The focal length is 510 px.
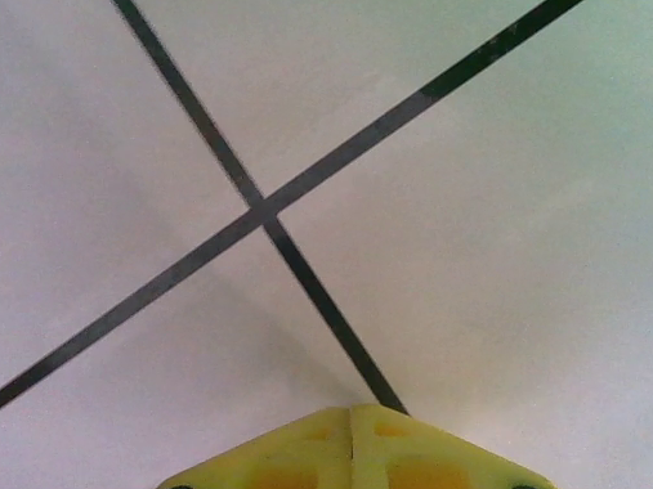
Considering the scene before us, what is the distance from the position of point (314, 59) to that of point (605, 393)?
8.5 centimetres

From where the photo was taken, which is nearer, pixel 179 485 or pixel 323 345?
pixel 179 485

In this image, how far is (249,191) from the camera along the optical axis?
10.4 cm

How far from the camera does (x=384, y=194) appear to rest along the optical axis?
0.326 ft

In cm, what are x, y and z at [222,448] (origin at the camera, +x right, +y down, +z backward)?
(-2.2, 4.4, -10.9)

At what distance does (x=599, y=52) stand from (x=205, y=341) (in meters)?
0.095

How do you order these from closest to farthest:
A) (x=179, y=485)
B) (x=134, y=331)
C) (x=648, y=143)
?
(x=179, y=485), (x=648, y=143), (x=134, y=331)

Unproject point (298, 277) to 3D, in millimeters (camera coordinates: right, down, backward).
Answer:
(-6, 7, -104)

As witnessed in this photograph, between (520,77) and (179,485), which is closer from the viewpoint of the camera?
(179,485)

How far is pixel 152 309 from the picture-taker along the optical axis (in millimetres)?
110

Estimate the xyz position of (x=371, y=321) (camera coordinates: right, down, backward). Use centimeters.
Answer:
(0.9, 1.5, -10.2)

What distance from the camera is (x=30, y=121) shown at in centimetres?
11.2

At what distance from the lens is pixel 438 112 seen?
0.097 meters

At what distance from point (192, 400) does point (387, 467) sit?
56mm

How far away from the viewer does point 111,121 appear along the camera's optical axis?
0.355 feet

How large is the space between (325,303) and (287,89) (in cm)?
4.3

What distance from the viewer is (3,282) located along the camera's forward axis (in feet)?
0.380

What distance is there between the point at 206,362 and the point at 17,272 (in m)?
0.048

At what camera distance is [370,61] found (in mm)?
98

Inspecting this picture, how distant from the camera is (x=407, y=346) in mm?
101

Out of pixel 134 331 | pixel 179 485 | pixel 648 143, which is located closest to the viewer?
pixel 179 485

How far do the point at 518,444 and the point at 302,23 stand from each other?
9.3 cm
